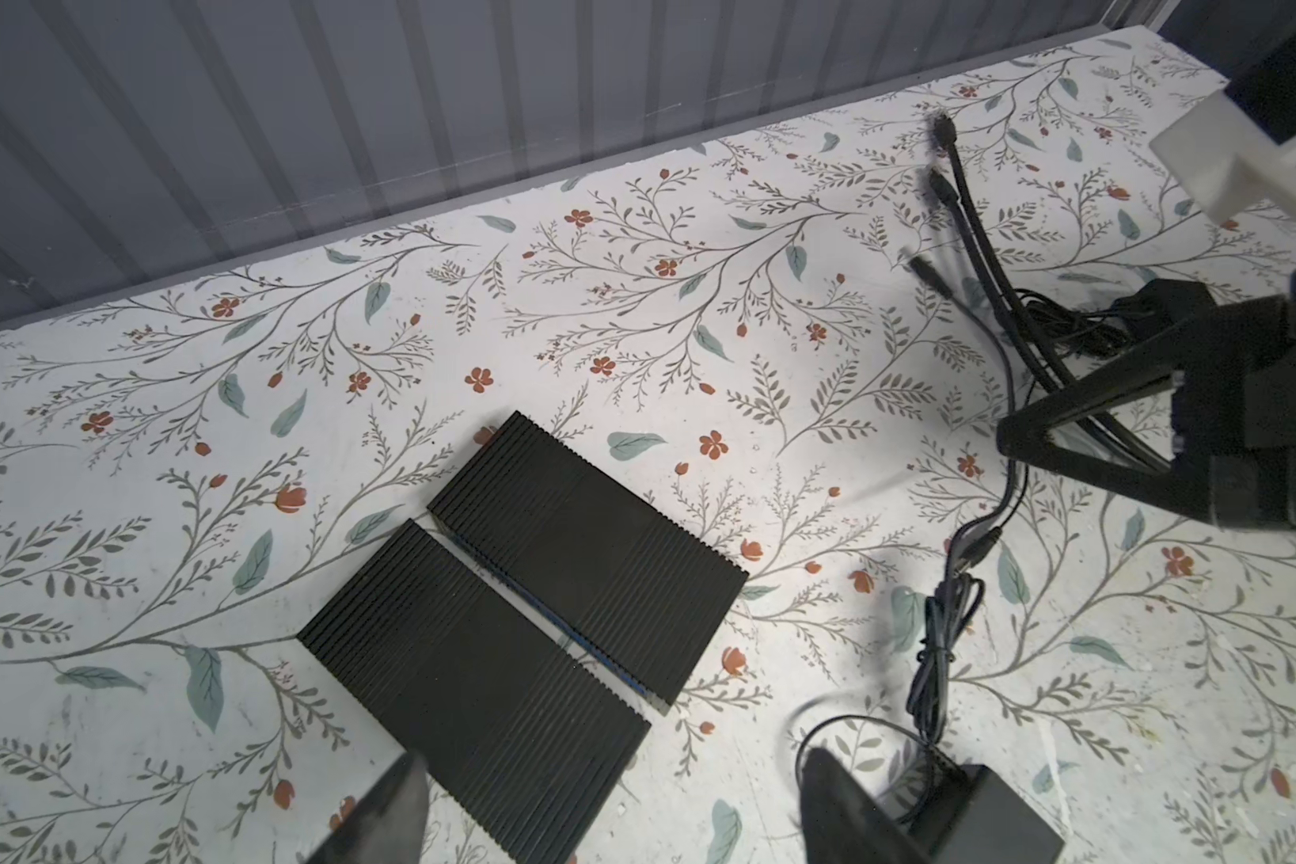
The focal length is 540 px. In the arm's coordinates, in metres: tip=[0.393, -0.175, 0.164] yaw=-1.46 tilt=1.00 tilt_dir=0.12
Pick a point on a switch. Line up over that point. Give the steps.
Switch: at (582, 569)
Going straight down, the gripper lands at: (612, 798)
Gap right in the picture ≈ -0.013 m
Gap up in the picture ≈ 0.084 m
Picture right, in the arm's axes = (cos(yaw), sin(yaw)) = (cos(-1.46), sin(-1.46)) = (0.111, -0.994)
Picture up, in the arm's axes = (-sin(yaw), cos(yaw)) = (0.994, 0.111)
Move = gap right · picture right + gap up · picture up = -0.013 · (0.111, -0.994) + 0.084 · (0.994, 0.111) = (0.082, 0.022) m
Goal = tip + move = (0.393, -0.175) + (0.082, 0.022) = (0.475, -0.153) m
Length of the move = √(0.082² + 0.022²) = 0.085 m
Lined up to begin with (within 0.02 m)? 0.085 ≥ 0.02, so no
